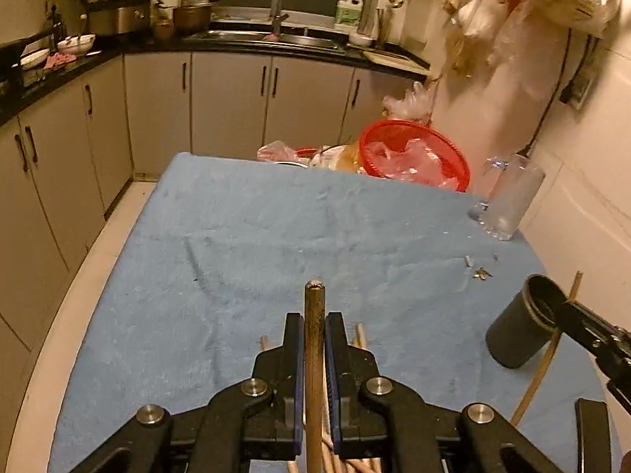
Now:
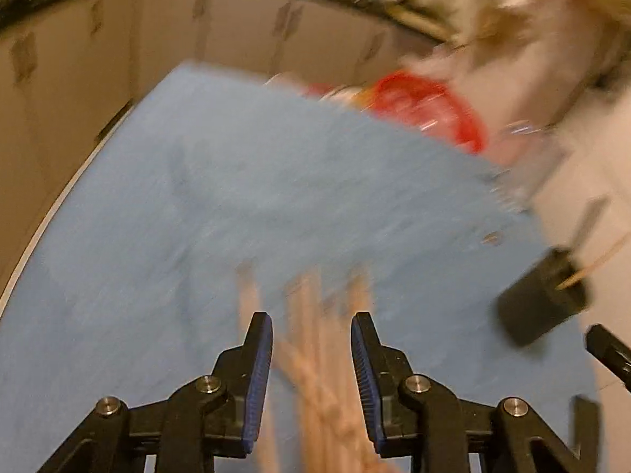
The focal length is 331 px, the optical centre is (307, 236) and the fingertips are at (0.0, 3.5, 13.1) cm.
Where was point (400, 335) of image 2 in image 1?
[404, 376]
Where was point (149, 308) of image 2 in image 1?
[188, 386]
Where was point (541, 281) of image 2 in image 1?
[525, 305]
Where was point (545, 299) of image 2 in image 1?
[530, 321]
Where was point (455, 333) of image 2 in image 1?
[455, 366]
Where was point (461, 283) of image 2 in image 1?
[455, 321]
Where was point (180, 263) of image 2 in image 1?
[209, 344]
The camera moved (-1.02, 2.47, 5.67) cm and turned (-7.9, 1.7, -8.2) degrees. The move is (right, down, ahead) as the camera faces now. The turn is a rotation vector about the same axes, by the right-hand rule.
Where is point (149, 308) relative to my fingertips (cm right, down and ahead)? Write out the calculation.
Match in image 1: (188, 386)
Lens distortion: too large to triangulate
Depth by eye ≈ 22.4 cm
Right of the camera ≈ -11.9 cm
Down from the camera ≈ 5.4 cm
Offset = (right, down, depth) − fingertips = (-11.9, 5.4, 22.4) − (0.0, 3.5, 13.1) = (-11.9, 1.9, 9.3) cm
Would closing now pinch that exact spot? no
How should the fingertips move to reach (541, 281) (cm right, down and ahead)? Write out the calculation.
Match in image 1: (525, 305)
Lens distortion: too large to triangulate
Depth by eye ≈ 26.3 cm
Right of the camera ≈ 22.9 cm
Down from the camera ≈ 4.4 cm
Offset = (right, down, depth) − fingertips = (22.9, 4.4, 26.3) − (0.0, 3.5, 13.1) = (22.9, 0.9, 13.2) cm
Would closing now pinch that exact spot? no
